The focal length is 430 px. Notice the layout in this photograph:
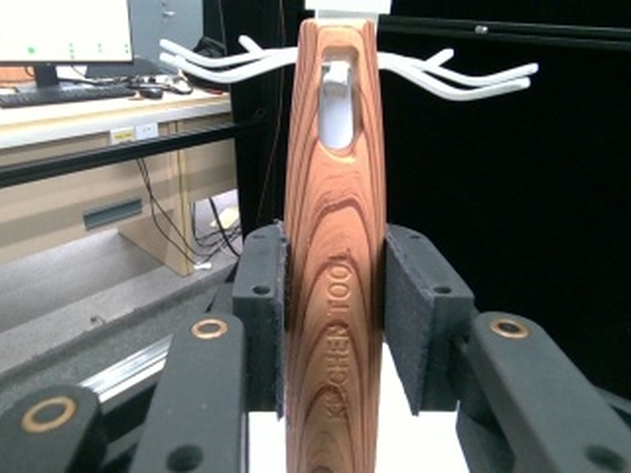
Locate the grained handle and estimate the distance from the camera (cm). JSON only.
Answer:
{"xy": [332, 245], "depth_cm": 9.8}

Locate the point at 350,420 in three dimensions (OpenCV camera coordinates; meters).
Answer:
(0.008, 0.044, 0.102)

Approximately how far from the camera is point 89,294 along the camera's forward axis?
1.631 metres

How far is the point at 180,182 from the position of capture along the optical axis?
1602mm

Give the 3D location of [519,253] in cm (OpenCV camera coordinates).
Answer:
(51.4, 4.3, 111.6)

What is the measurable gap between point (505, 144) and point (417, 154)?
0.232 metres

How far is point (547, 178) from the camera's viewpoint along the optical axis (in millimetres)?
1022

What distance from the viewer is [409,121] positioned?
3.897 ft

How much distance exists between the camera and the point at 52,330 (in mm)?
1443

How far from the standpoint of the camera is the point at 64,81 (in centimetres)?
156.5

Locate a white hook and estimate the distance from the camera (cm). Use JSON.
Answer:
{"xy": [336, 83], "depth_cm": 9.5}

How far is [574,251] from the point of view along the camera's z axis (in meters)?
1.034

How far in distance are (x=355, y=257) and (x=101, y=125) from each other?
1.403m

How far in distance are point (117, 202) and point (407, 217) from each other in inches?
38.44

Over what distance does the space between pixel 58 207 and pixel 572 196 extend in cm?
143.0

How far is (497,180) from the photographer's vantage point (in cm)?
109.2

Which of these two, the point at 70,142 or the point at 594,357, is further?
the point at 70,142

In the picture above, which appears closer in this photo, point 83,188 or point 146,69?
point 83,188

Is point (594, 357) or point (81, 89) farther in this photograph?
point (81, 89)
